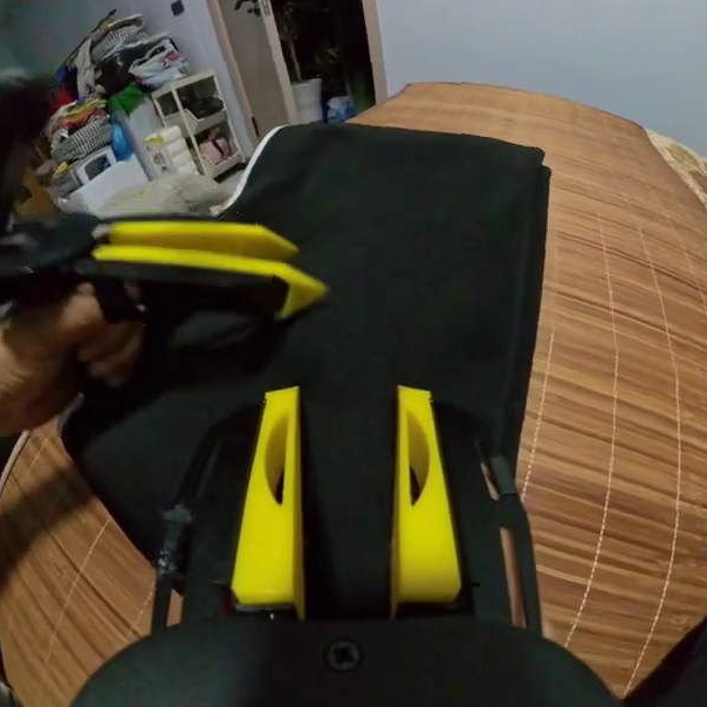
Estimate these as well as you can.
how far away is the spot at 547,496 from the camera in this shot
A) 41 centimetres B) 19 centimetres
B) 19 centimetres
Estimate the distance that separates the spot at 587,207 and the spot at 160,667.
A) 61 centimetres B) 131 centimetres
A) 61 centimetres
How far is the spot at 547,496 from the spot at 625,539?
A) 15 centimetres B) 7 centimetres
B) 7 centimetres
